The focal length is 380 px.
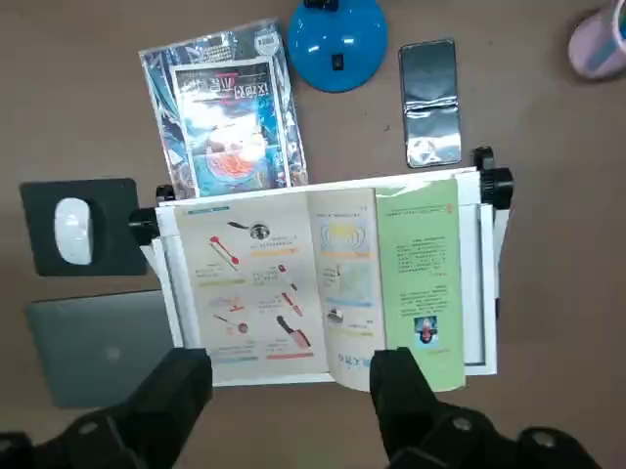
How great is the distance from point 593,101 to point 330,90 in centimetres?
35.7

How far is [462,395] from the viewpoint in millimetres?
616

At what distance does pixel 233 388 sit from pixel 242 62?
531mm

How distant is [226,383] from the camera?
50.9cm

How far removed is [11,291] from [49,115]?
32.3 centimetres

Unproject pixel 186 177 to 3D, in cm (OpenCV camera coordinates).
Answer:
(-20.1, -9.5, 58.6)

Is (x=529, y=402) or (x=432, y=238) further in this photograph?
(x=529, y=402)

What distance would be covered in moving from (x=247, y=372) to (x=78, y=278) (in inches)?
14.53

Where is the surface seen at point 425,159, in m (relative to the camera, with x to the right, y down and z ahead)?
(0.157, -0.113, 0.541)

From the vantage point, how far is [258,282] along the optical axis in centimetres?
47.9

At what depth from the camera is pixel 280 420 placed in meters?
0.66

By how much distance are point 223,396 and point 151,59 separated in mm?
562

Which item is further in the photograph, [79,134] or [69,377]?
[69,377]

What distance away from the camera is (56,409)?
70.7cm

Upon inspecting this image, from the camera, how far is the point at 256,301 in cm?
48.4

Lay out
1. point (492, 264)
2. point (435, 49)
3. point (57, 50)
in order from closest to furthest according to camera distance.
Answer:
point (492, 264)
point (435, 49)
point (57, 50)

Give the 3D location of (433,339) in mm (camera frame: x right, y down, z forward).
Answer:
(132, 113, 423)

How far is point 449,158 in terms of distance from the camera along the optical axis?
1.761ft

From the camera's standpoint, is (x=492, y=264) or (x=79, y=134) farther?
(x=79, y=134)

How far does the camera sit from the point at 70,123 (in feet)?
1.96

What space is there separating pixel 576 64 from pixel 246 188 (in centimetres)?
47.5

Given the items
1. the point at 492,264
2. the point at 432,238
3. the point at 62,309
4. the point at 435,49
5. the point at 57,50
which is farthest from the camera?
the point at 62,309

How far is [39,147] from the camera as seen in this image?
0.61m
